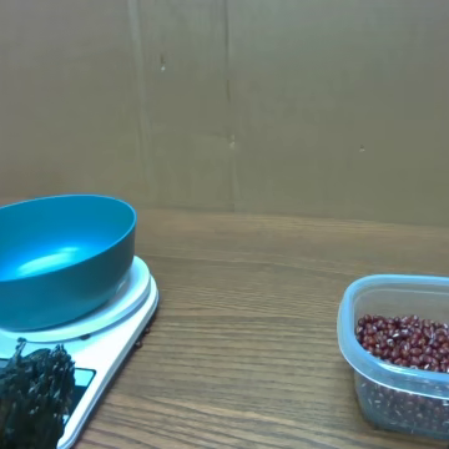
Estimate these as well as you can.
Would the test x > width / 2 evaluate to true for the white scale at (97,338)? no
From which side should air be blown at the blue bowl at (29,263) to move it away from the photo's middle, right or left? right
